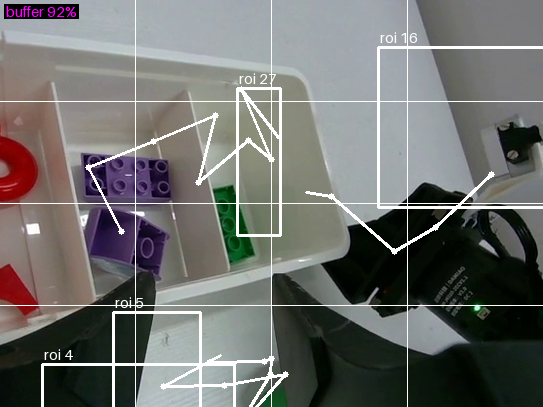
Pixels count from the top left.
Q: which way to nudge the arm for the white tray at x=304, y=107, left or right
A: right
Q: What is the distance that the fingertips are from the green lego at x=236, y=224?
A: 17 centimetres
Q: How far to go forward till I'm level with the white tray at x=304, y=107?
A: 17 centimetres
